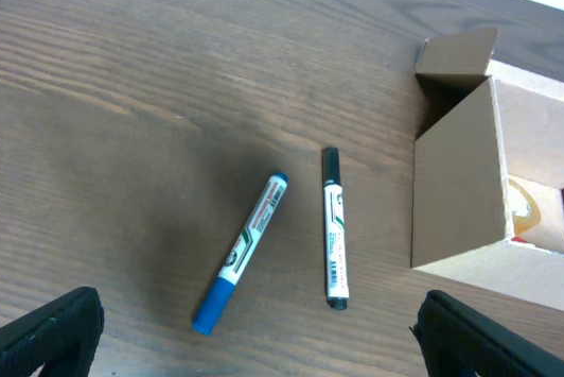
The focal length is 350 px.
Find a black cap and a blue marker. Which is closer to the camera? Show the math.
Black cap: at (330, 153), depth ≈ 31.5 cm
Blue marker: at (221, 291), depth ≈ 24.6 cm
Depths: 24.6 < 31.5
Closer: blue marker
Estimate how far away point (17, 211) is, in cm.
25.4
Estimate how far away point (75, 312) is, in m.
0.085
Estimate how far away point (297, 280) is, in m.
0.274
